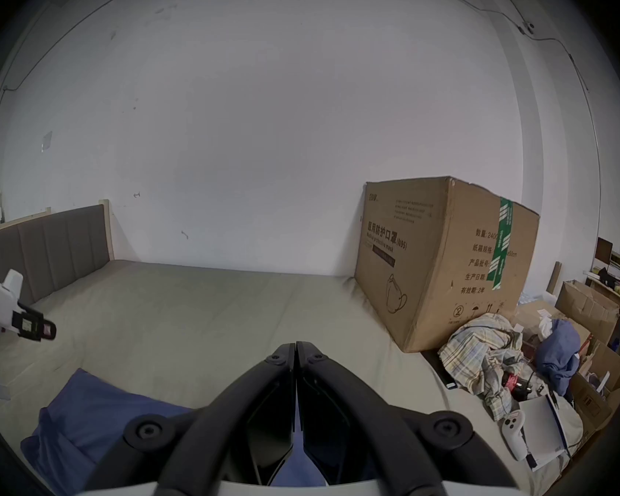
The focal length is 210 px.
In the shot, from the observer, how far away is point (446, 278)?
0.47 meters

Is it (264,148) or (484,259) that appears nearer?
(484,259)

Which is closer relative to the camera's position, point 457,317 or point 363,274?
point 457,317

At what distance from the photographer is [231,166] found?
91.7cm

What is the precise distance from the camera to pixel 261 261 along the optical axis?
1.05 m

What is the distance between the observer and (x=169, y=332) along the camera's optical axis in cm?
47.9

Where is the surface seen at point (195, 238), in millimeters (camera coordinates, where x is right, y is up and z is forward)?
(-598, 50, 988)

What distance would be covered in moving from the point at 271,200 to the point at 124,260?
975 millimetres

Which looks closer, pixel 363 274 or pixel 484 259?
pixel 484 259

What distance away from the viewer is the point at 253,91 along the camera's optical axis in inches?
32.55

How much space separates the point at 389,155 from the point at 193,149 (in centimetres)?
99.0

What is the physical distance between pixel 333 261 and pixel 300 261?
0.561ft

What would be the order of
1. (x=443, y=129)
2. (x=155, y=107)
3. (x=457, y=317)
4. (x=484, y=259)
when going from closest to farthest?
1. (x=484, y=259)
2. (x=457, y=317)
3. (x=155, y=107)
4. (x=443, y=129)

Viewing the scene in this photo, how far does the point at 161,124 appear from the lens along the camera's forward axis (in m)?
0.81

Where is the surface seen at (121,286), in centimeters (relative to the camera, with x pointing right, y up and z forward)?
(-81.9, -16.3, 65.6)

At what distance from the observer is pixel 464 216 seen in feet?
1.40

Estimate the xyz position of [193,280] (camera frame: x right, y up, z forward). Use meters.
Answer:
(-0.518, -0.145, 0.828)

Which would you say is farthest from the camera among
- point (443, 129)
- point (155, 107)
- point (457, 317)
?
point (443, 129)

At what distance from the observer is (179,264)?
1.02m

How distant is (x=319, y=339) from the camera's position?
1.860 ft

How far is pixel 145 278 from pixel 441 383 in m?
1.18

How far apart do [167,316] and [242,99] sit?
3.302ft

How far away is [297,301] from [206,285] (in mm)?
393
